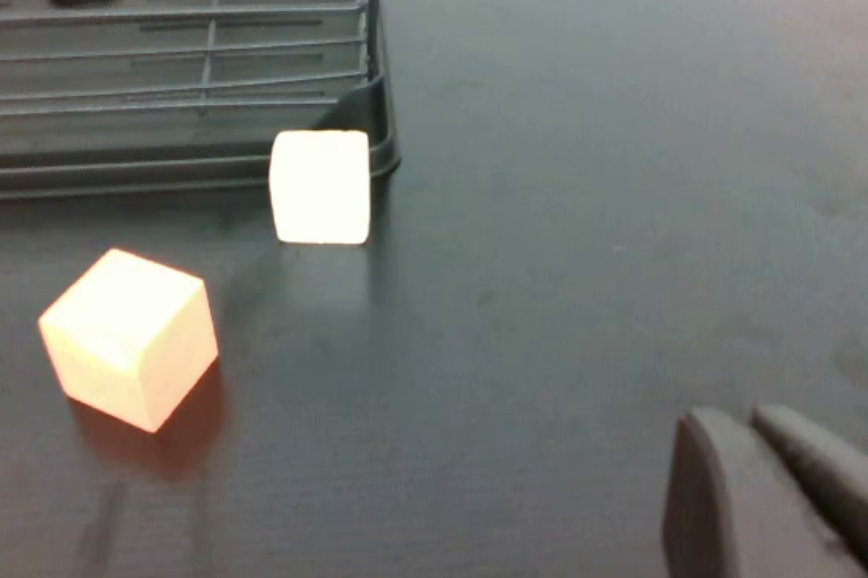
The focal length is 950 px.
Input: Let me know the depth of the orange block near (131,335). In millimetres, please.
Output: About 298 mm
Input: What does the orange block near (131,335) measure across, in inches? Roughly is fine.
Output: About 2 in
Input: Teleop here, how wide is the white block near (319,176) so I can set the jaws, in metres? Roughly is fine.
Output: About 0.04 m
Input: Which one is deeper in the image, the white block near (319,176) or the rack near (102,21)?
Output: The rack
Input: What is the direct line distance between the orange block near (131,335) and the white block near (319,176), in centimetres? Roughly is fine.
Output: About 11 cm
